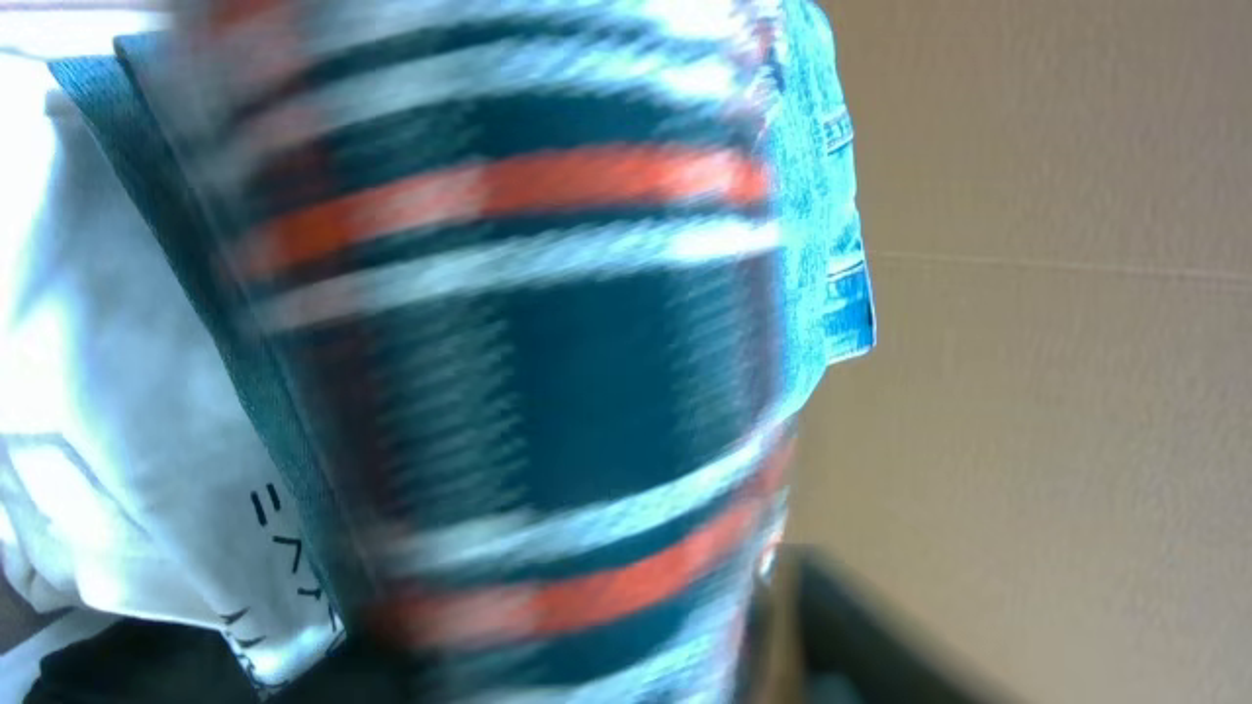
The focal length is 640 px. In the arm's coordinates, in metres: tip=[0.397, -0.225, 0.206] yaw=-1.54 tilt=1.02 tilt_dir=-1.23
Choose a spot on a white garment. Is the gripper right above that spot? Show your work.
White garment: pixel (141, 485)
Where the gripper would land: (221, 433)
Offset right in the picture ≈ -0.017 m
Offset up in the picture ≈ -0.009 m
Picture right, in the arm's axes = (cos(yaw), sin(yaw)) = (cos(-1.54), sin(-1.54)) = (0.031, -1.000)
Picture up, in the arm's axes = (-sin(yaw), cos(yaw)) = (1.000, 0.031)
Move = offset right * picture right + offset up * picture up = -0.017 * (0.031, -1.000) + (-0.009) * (1.000, 0.031) = (-0.010, 0.017) m
Goal = tip + move = (0.397, -0.225) + (-0.010, 0.017) = (0.387, -0.208) m
Length of the move = sqrt((-0.010)^2 + 0.017^2) = 0.01972 m
Lined up (within 0.02 m)? 0.01972 < 0.02, so yes
